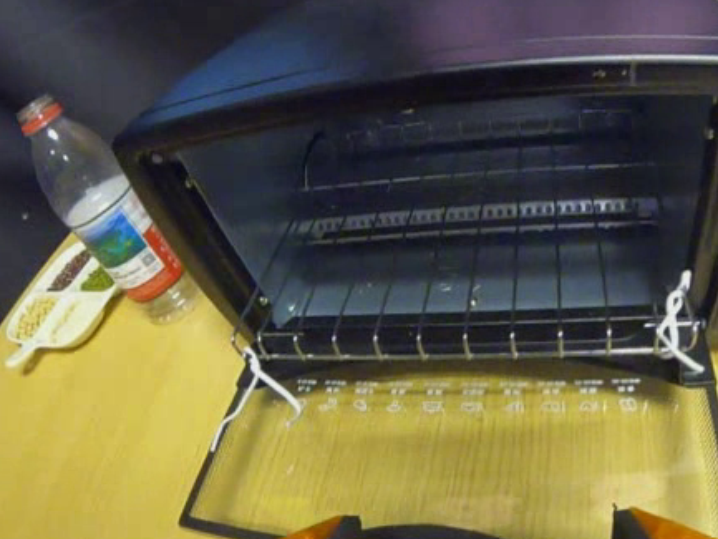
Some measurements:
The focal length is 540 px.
Between pixel (634, 427) and pixel (674, 15), the one more in the foreground is pixel (674, 15).
From where the picture was taken, pixel (53, 161) is about 0.309 m away.
Measured from the camera, pixel (702, 208) is 0.180 m away.
Comparing how far pixel (201, 317) and pixel (221, 405) are from the camera, the nearer is pixel (221, 405).
From the lens, pixel (130, 302) is about 0.443 m away.
